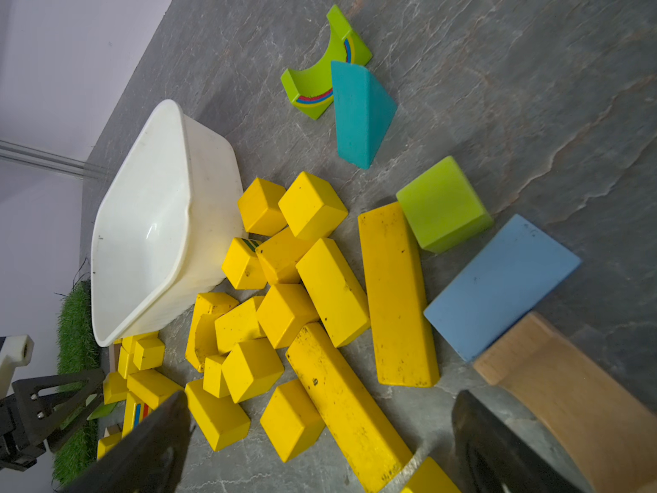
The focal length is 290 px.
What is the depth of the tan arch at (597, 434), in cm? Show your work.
Physical size ≈ 3.0 cm
Opposite edges: (572, 458), (636, 398)
Apparent size = sqrt((636 - 572)^2 + (458 - 398)^2) = 88 px
Distance from the camera = focal length * physical size / apparent size = 290 * 3.0 / 88 = 9.9 cm
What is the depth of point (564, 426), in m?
0.110
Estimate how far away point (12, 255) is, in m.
0.629
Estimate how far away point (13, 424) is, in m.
0.290
